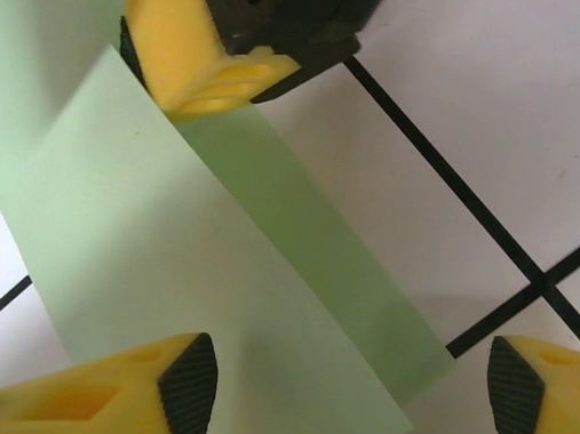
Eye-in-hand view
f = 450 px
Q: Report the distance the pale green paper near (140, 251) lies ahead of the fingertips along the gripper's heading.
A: Roughly 5.2 cm.
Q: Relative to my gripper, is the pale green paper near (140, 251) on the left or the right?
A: Left, as far as I can tell.
